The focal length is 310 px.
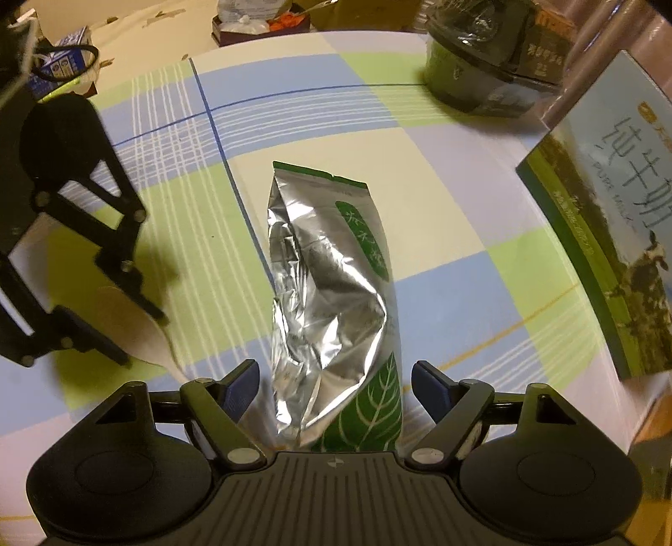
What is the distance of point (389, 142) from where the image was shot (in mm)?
266

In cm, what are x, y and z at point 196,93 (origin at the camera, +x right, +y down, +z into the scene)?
(-14.1, -20.2, 25.2)

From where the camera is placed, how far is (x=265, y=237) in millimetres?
214

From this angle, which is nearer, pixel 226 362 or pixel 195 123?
pixel 226 362

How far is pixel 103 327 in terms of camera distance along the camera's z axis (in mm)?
171

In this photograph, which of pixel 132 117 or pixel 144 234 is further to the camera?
pixel 132 117

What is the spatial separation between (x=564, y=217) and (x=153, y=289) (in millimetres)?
374

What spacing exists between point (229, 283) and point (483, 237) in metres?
0.209

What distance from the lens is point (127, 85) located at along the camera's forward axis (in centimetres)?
24.5

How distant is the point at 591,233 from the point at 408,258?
20.2 centimetres

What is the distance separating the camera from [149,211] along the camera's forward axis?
204 mm

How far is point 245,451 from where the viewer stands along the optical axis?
59mm

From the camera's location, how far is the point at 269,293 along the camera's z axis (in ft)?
0.662

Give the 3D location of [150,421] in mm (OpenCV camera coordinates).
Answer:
(-45, 32, 63)

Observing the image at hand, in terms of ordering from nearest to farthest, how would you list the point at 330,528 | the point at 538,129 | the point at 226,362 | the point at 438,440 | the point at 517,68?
the point at 330,528 < the point at 438,440 < the point at 226,362 < the point at 517,68 < the point at 538,129

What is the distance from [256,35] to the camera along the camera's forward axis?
2.140 ft

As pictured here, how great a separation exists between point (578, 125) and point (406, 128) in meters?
0.176
